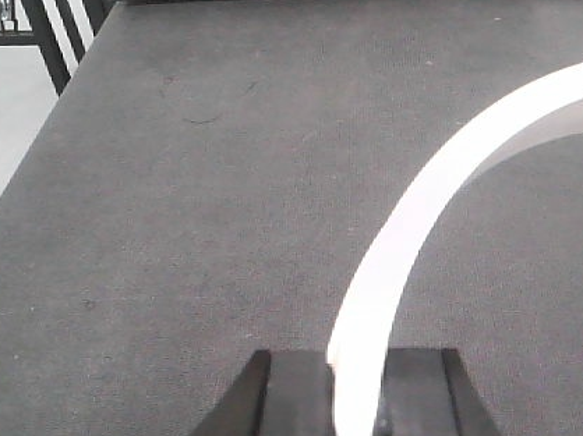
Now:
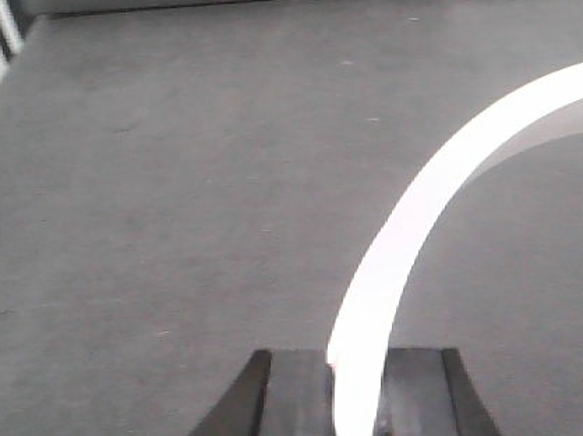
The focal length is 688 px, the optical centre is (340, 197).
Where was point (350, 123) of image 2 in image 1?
[434, 125]
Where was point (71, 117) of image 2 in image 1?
[152, 107]
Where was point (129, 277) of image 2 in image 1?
[213, 274]
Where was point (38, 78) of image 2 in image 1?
[119, 66]
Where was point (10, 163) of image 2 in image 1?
[93, 150]
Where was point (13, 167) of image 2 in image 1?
[96, 155]
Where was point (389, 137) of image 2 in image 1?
hidden
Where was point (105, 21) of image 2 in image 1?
[184, 10]
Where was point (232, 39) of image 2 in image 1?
[311, 33]
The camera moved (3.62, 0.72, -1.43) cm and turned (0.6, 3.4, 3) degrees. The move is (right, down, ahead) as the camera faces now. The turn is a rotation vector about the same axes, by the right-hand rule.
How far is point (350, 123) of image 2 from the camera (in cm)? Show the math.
Same point in image 1: (434, 125)
Lens distortion: small
Corrected for the turn = (434, 125) rotated by (-0.6, -3.4, -3) degrees = (389, 129)
Shift in x = 389 - 350 = 39 px
Pixels from centre = 389 - 340 = 49 px
Depth = (focal length × move right - pixels from centre × move ahead) / shift = (688 × 3.62 - 49 × (-1.43)) / 39 = (2490.56 - (-70.07)) / 39 = 2560.63 / 39 = 65.7 cm
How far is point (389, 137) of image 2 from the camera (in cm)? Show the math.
Same point in image 1: hidden, so can't triangulate
Depth by eye ≈ 64.0 cm
